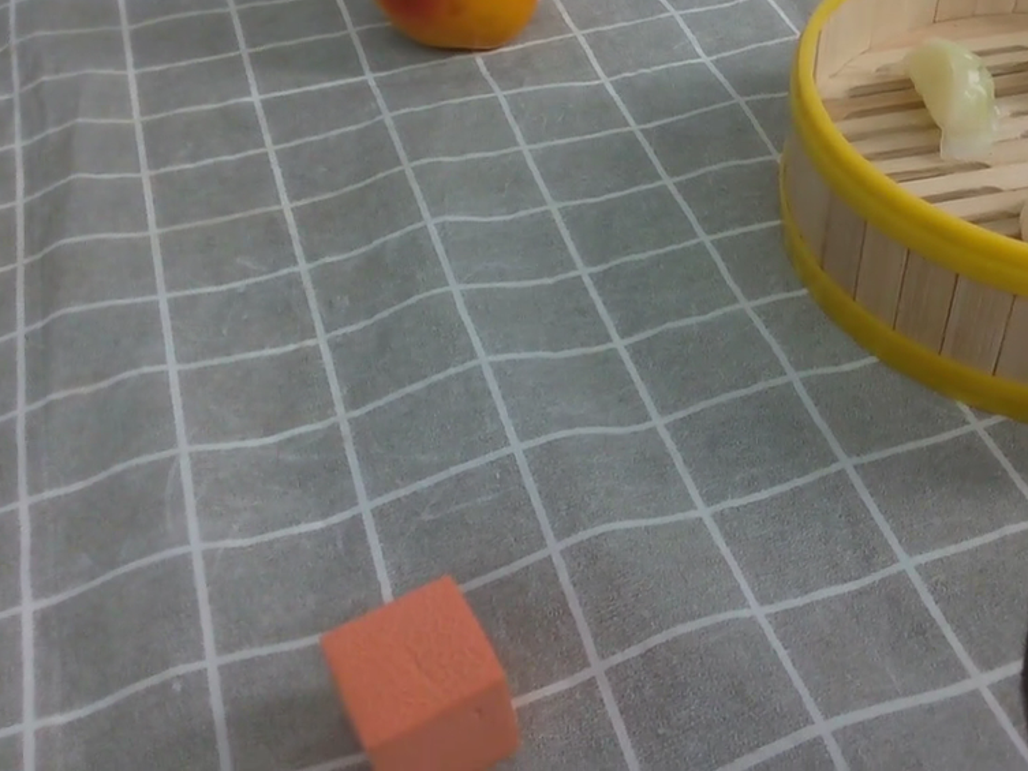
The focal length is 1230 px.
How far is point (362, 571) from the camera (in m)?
0.354
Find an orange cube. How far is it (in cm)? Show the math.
Pixel: (418, 673)
Edge pixels: (353, 725), (496, 657)
Size in the image = sqrt((496 - 353)^2 + (725 - 657)^2) = 158 px
Physical size: about 3.5 cm
Distance from the camera = focal length * physical size / size in the image = 1230 * 3.5 / 158 = 27.2 cm
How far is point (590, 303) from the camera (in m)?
0.438
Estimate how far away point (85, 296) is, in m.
0.437
